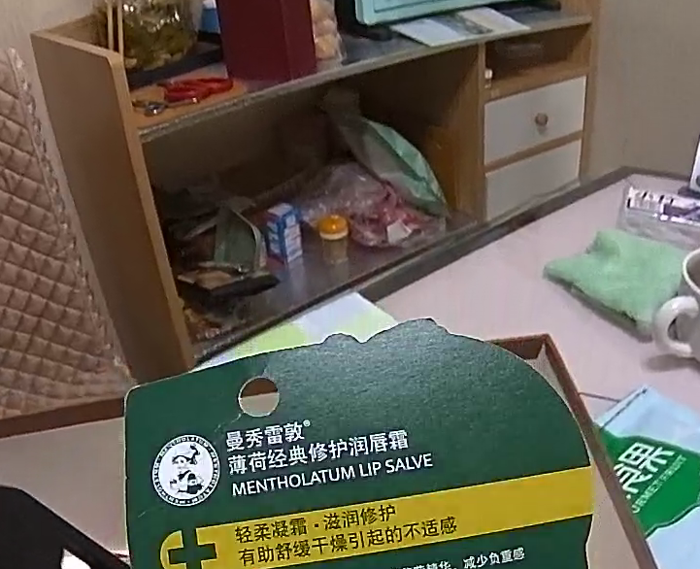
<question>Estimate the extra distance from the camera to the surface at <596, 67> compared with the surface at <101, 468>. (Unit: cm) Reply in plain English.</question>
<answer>The surface at <596, 67> sits deeper in the scene than the surface at <101, 468>, by 97.0 cm.</answer>
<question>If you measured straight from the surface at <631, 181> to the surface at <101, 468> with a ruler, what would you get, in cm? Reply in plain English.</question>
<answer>The estimated distance from the surface at <101, 468> to the surface at <631, 181> is 64.0 cm.</answer>
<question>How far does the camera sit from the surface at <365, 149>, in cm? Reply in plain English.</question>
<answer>The surface at <365, 149> sits 122.6 cm from the camera.</answer>
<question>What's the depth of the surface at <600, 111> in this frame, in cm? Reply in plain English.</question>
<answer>Seen from the camera, the surface at <600, 111> lies at a depth of 136.4 cm.</answer>
